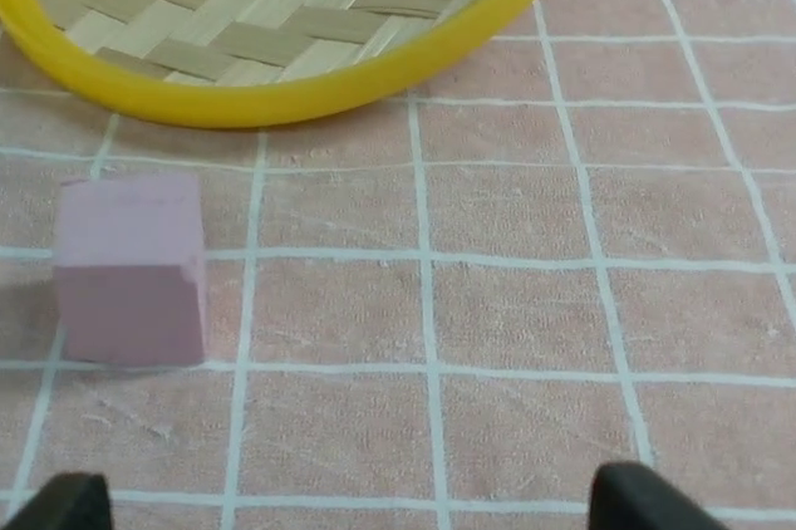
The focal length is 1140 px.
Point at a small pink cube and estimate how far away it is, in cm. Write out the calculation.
Position in the image: (131, 232)
Edges: (127, 177), (132, 365)
Size in pixels = sqrt((132 - 127)**2 + (365 - 177)**2) = 188 px
True size ~ 4.7 cm
Distance = focal length * true size / size in pixels = 1140 * 4.7 / 188 = 28.5 cm
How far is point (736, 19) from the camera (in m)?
0.409
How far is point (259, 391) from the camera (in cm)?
28.1
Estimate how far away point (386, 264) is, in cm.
31.3
